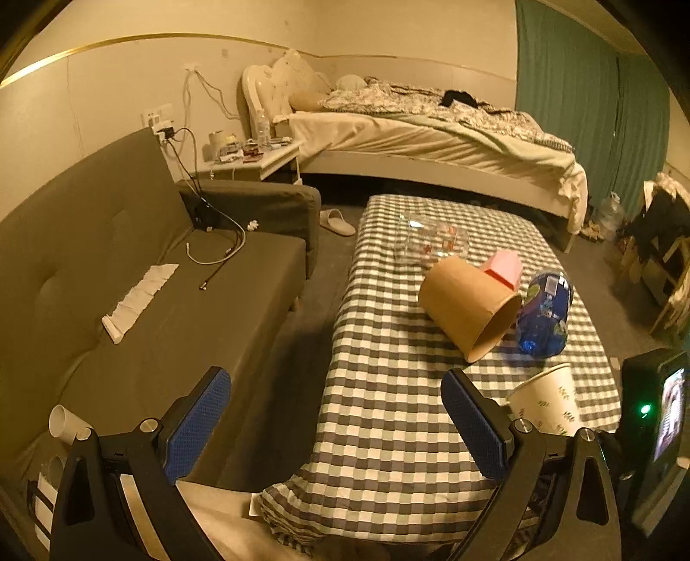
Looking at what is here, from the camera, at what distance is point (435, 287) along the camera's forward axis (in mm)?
255

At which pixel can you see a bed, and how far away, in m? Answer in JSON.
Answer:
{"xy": [431, 134], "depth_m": 1.143}

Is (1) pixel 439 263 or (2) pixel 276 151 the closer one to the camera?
(1) pixel 439 263

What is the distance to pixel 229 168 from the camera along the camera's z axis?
0.948 meters

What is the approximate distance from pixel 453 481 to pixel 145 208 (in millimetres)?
982

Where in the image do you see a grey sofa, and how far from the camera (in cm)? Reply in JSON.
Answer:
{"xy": [130, 302], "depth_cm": 60.1}

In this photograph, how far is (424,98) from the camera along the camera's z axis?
4.911 ft

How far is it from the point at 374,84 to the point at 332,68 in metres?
1.189

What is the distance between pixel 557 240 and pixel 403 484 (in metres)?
1.997

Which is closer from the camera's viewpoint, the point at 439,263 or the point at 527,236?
the point at 439,263

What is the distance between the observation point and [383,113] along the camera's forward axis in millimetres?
1199

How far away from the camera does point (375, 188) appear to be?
1725 mm

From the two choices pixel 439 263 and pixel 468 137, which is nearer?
pixel 439 263

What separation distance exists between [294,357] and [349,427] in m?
0.683

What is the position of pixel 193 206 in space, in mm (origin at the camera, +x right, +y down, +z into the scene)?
(-525, -330, 847)

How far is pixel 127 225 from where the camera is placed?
2.020 feet

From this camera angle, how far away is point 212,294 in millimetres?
638

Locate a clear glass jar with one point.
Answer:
(431,242)

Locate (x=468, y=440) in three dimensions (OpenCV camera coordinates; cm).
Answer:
(5.0, 5.4, 8.0)

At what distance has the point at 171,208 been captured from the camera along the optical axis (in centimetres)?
77.5
